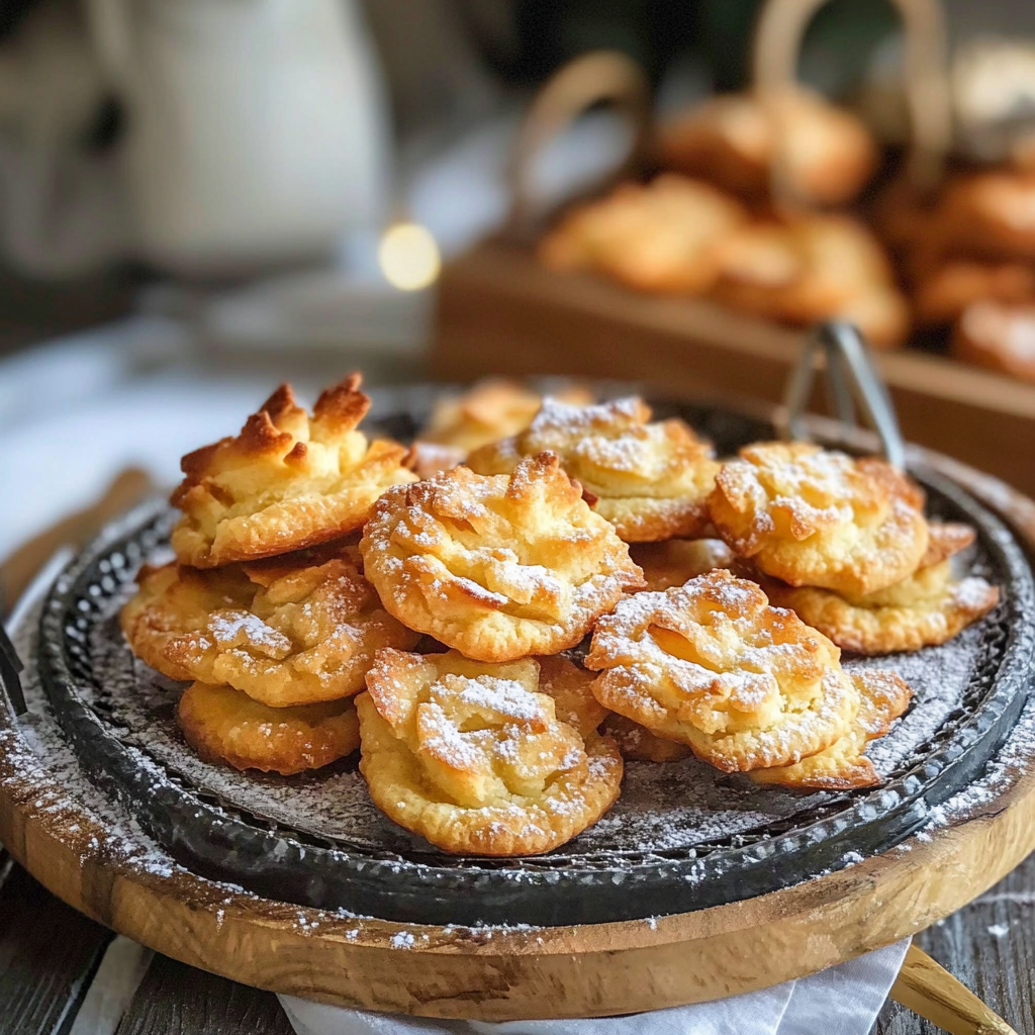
Taking depth into account, the cookie at (496,560) and the golden brown cookie at (265,627) are five centimetres apart.
The golden brown cookie at (265,627) is at a depth of forty centimetres.
The depth of the woven basket handle at (567,109) is eighty-three centimetres.
Looking at the pile of cookies at (526,587) and the spot at (58,252), the one further back is the spot at (58,252).
